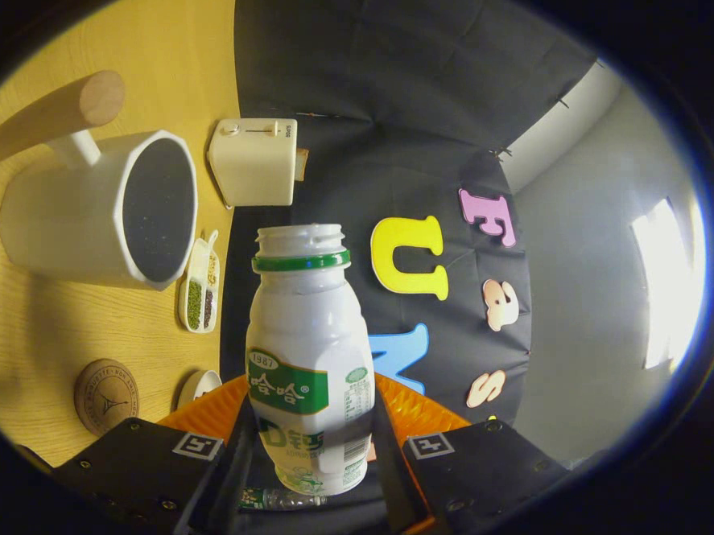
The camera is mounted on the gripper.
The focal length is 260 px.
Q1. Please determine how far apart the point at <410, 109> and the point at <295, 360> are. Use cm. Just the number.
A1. 112.6

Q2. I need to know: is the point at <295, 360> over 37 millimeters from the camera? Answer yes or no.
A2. yes

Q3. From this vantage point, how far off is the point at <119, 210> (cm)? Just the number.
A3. 6.0

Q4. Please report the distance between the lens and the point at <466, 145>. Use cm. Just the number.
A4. 110.1

